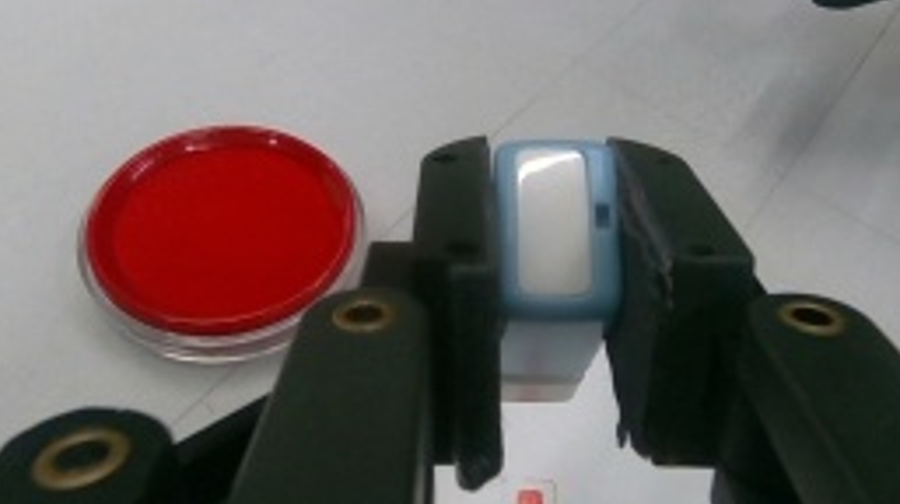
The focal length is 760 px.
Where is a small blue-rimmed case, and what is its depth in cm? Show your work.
Pixel: (558, 218)
Edge pixels: (556, 141), (556, 320)
Span in the image = 320 - 141 = 179 px
Real span ≈ 2.5 cm
Depth = focal length × real span / span in the image = 760 × 2.5 / 179 = 10.6 cm
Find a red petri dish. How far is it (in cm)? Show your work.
Pixel: (222, 218)
Edge pixels: (123, 330), (314, 149)
Span in the image = √((314 - 123)² + (330 - 149)²) = 263 px
Real span ≈ 7.7 cm
Depth = focal length × real span / span in the image = 760 × 7.7 / 263 = 22.3 cm
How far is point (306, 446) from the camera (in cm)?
6.1
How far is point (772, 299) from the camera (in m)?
0.08
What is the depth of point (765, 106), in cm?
30.4
